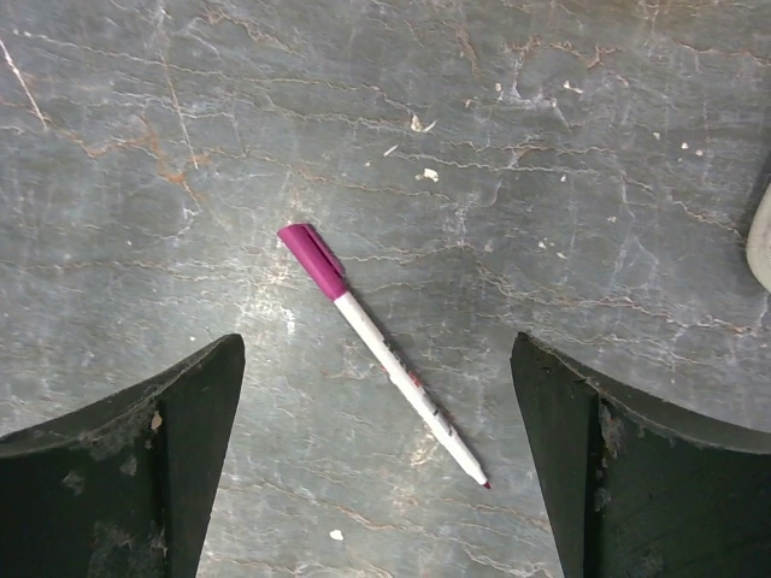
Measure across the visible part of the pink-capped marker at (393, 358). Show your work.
Physical span ~ 16.5 cm
Edge pixels: (291, 225), (487, 479)
Apparent span = sqrt((487 - 291)**2 + (479 - 225)**2) = 321 px
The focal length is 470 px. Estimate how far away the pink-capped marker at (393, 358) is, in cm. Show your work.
Distance = focal length * physical span / apparent span = 470 * 16.5 / 321 = 24.2 cm
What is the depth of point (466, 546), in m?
0.254
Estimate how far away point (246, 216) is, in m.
0.247
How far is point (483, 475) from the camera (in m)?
0.244
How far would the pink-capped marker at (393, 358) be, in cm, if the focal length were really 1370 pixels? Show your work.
Distance = focal length * physical span / apparent span = 1370 * 16.5 / 321 = 70.4 cm
